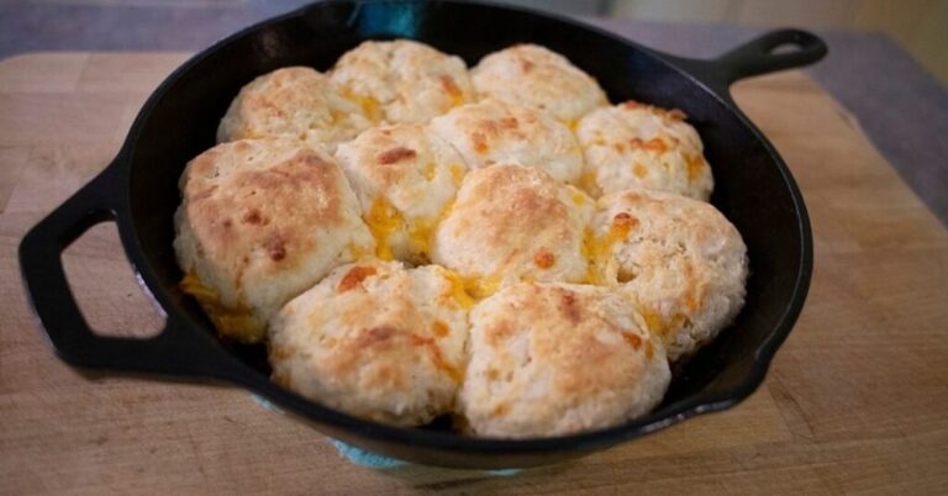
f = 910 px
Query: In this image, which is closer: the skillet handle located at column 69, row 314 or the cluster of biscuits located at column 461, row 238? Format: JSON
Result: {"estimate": "skillet handle"}
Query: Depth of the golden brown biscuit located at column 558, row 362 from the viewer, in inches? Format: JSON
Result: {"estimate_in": 15.2}
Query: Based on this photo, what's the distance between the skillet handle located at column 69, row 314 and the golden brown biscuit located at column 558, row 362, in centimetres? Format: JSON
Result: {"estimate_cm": 19.6}
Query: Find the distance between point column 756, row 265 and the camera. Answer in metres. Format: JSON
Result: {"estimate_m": 0.483}
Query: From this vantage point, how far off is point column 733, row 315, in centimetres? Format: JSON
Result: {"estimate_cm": 45.5}
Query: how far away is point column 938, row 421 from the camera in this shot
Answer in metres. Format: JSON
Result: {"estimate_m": 0.496}
